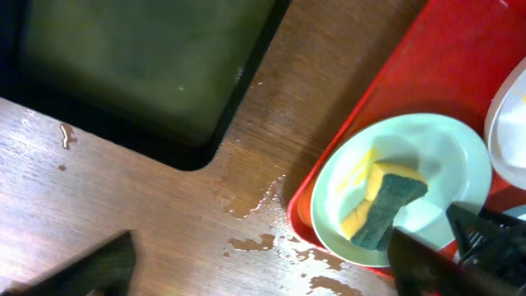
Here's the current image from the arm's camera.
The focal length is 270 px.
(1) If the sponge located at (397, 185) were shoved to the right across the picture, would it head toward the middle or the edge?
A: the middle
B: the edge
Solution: B
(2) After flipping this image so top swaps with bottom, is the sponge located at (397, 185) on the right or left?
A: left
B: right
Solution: B
